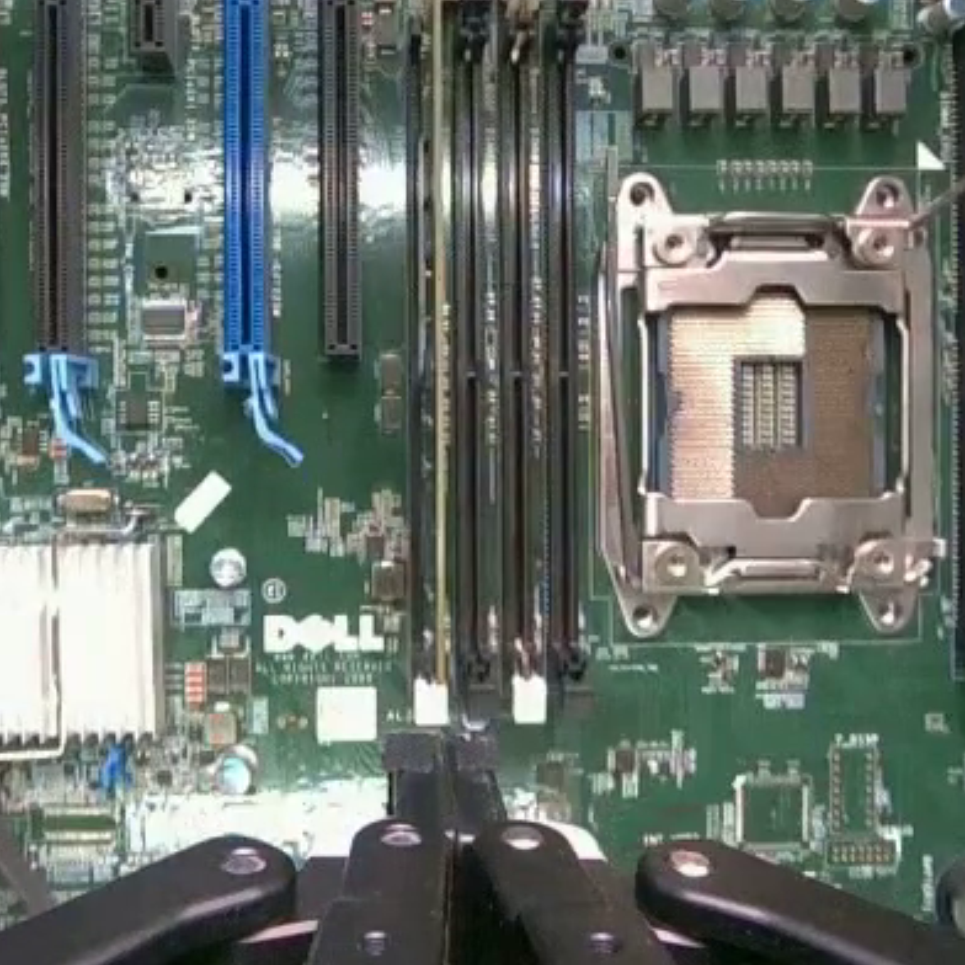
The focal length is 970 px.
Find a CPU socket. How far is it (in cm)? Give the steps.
Location: (761, 340)
Edge pixels: (763, 215), (770, 591)
Size in the image = √((770 − 763)² + (591 − 215)²) = 376 px
Real size ≈ 8.3 cm
Distance from the camera = focal length × real size ÷ size in the image = 970 × 8.3 ÷ 376 = 21.4 cm
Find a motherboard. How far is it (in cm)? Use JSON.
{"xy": [444, 336], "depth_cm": 21.4}
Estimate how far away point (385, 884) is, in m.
0.098
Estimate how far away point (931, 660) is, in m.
0.220
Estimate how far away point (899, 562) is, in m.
0.214
